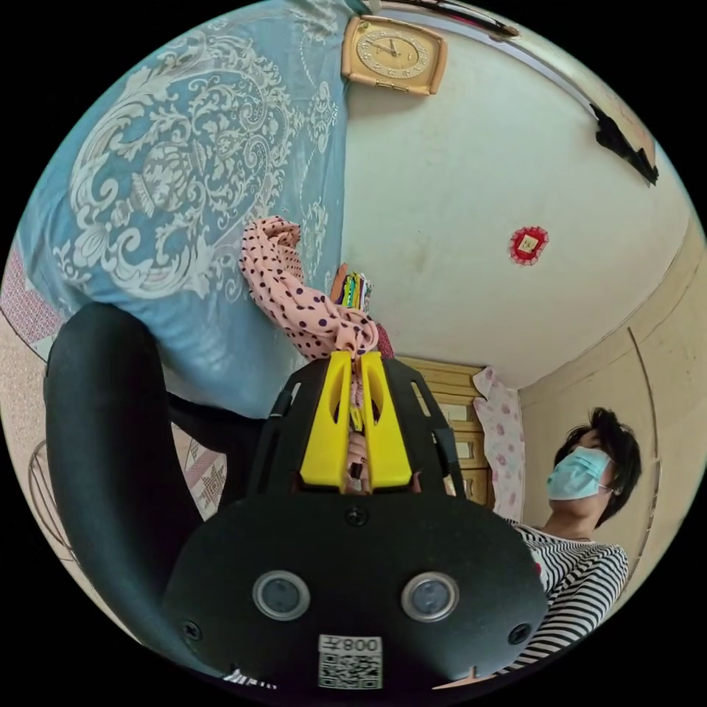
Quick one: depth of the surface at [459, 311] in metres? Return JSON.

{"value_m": 1.60}

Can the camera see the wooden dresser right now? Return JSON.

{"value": true}

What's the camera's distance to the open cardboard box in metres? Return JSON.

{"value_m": null}

